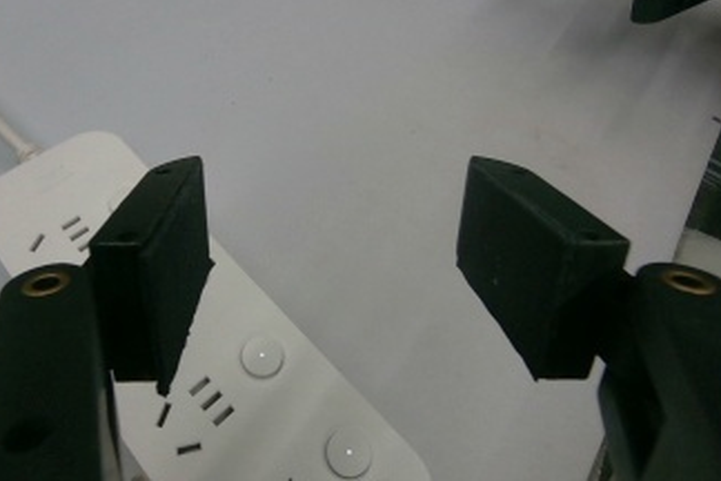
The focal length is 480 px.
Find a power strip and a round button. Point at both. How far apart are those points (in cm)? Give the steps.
Power strip: at (263, 417), depth: about 15.6 cm
Round button: at (348, 444), depth: about 15.2 cm
Gap in the image plane: about 2.8 cm
Depth gap = 15.6 - 15.2 = 0.4 cm
Distance = sqrt(gap in the image plane^2 + depth gap^2) = sqrt(2.8^2 + 0.4^2) = 2.8 cm
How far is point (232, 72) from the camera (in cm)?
28.7
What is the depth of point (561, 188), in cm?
25.5
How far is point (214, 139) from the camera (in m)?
0.258
